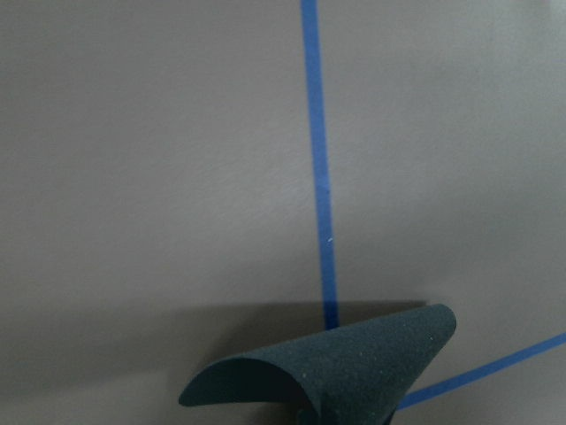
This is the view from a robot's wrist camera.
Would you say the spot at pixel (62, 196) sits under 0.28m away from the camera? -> yes
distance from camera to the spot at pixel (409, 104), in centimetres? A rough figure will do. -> 26cm
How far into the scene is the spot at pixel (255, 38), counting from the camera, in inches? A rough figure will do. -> 8in
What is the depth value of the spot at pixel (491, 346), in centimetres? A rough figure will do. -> 32cm
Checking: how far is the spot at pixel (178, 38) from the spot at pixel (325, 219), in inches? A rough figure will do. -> 5in
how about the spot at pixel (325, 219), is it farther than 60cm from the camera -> no
